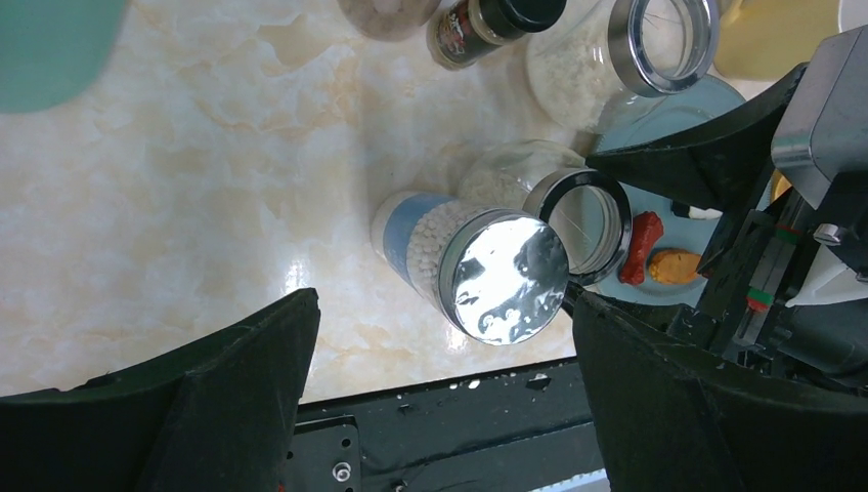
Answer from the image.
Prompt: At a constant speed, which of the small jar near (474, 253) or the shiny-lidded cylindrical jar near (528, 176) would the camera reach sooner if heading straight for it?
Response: the small jar

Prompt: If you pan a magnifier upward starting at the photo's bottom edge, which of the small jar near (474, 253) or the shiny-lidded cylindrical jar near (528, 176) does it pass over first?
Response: the small jar

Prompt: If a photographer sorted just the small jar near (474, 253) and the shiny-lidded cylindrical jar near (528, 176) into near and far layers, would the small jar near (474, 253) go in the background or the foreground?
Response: the foreground

